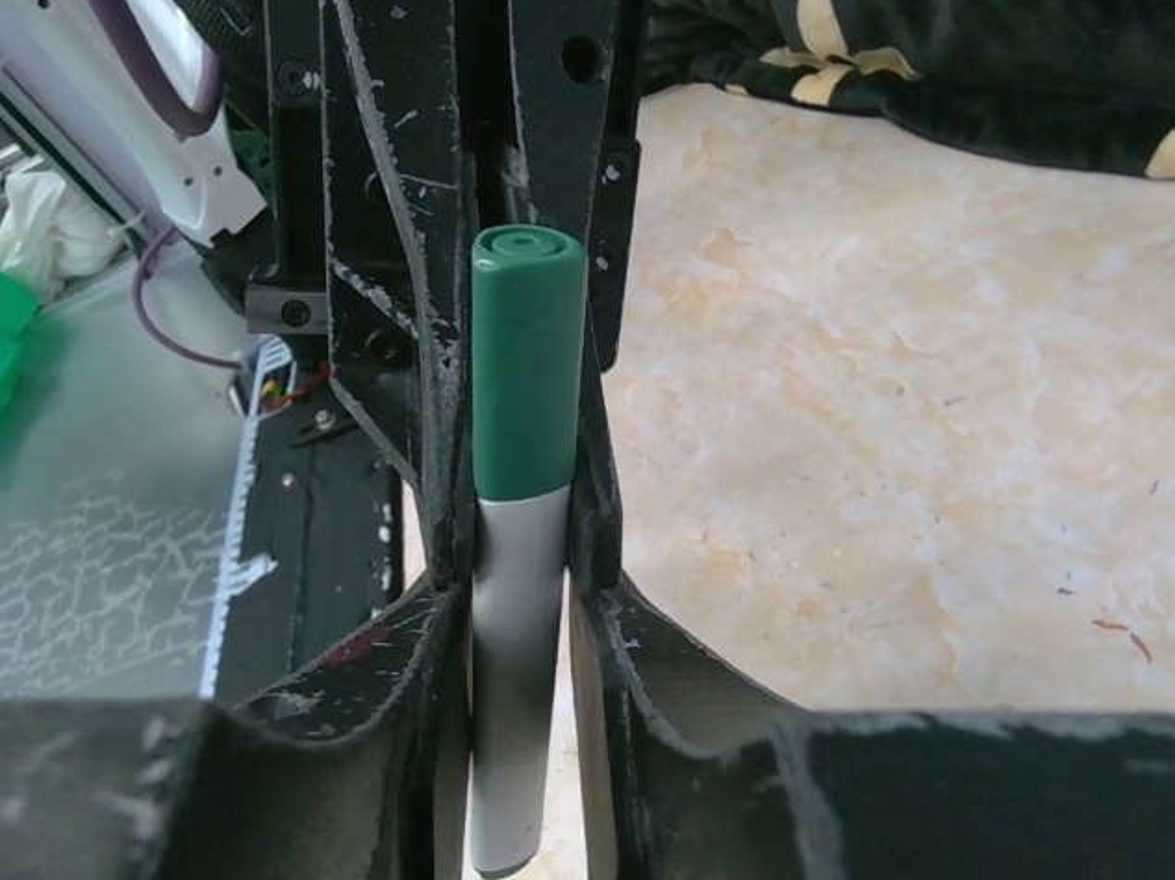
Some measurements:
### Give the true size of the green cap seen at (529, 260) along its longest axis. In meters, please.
0.032 meters

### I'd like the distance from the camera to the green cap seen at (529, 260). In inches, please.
3.5 inches

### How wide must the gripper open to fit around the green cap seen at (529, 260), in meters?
0.012 meters

